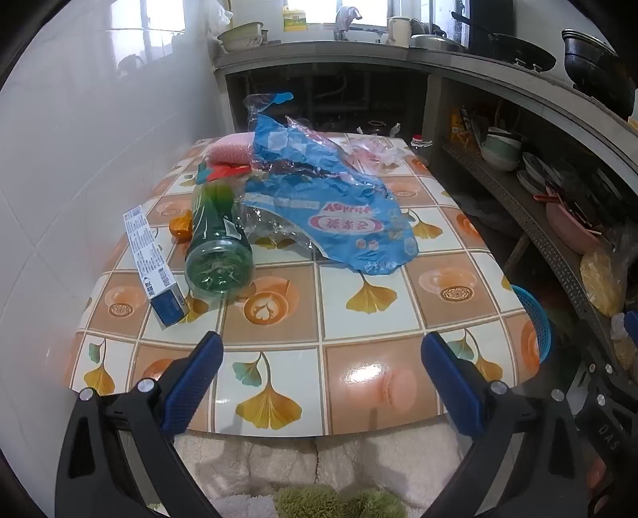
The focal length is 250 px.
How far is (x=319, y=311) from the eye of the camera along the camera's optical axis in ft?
0.78

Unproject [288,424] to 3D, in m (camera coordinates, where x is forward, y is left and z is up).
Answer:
(0.168, 0.024, -0.128)

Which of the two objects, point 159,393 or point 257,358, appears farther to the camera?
point 257,358

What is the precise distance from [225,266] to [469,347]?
252 millimetres

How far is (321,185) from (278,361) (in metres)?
0.19

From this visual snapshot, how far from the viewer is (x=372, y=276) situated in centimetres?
26.4

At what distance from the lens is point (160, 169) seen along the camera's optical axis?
0.51 m

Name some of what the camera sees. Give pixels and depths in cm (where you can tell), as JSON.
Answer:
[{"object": "glossy tablecloth", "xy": [370, 372], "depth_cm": 19.5}, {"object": "white wall tiles", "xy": [99, 119]}]

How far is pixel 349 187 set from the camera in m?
0.28

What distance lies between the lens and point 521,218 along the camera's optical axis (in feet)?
1.86

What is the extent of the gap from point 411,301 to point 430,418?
0.12 m

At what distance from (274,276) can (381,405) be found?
173mm

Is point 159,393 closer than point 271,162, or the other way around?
point 159,393

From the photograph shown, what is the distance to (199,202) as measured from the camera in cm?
27.8

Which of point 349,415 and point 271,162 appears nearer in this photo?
point 349,415

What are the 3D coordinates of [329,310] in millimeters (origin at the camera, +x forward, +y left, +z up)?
(239, -11, -43)

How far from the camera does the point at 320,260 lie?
28.3cm

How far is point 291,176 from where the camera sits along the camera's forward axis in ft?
0.89
